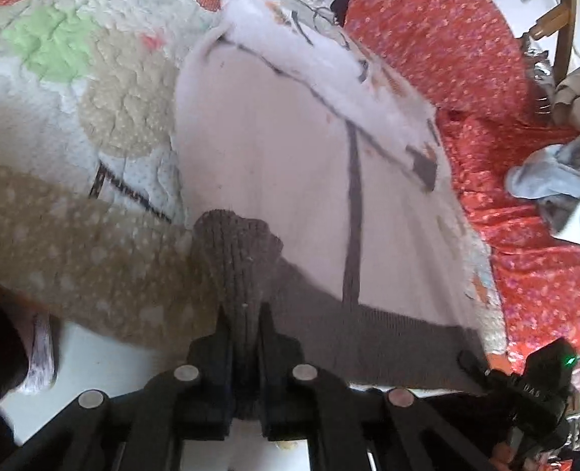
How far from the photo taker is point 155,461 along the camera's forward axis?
0.146 feet

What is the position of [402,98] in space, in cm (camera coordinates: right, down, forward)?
(26.9, -30.9, 63.3)

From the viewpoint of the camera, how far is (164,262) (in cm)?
18.8

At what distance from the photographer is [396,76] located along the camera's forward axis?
0.695 metres

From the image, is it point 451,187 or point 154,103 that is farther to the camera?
point 451,187

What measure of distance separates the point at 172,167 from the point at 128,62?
0.334 ft

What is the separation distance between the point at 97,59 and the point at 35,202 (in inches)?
4.83

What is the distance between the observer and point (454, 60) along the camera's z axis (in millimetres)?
676

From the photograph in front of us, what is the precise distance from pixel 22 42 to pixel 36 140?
0.093 m

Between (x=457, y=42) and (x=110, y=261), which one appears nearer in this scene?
(x=110, y=261)

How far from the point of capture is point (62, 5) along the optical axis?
159mm

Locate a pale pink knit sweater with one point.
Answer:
(299, 155)

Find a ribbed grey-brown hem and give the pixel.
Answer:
(239,266)

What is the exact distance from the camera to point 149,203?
0.188 metres

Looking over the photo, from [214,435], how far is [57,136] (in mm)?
193

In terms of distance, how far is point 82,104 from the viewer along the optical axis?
0.532 feet

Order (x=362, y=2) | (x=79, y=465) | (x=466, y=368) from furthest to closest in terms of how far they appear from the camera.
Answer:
(x=362, y=2) → (x=466, y=368) → (x=79, y=465)

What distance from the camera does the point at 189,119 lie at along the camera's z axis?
204mm

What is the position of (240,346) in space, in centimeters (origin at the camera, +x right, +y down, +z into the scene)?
(-1.5, 3.6, 9.6)
